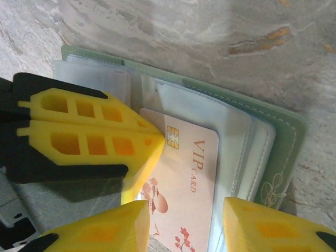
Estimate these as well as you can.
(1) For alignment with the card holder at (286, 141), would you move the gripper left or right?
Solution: My answer: right.
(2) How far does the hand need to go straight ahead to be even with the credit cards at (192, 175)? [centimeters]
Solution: Around 2.2 cm forward.
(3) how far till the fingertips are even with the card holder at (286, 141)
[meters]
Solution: 0.007 m or so.
